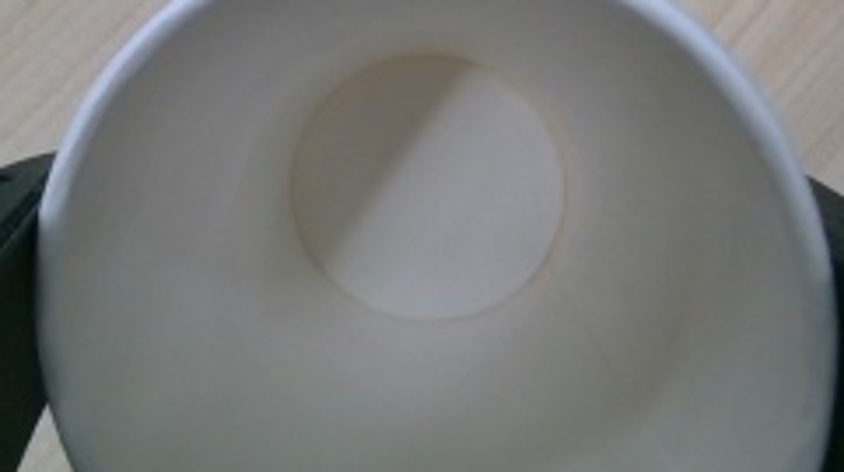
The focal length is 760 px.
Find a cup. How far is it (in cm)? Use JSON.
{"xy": [422, 239], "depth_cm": 12.9}
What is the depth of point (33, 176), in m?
0.082
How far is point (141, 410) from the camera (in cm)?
8.3
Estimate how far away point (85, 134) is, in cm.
7.3
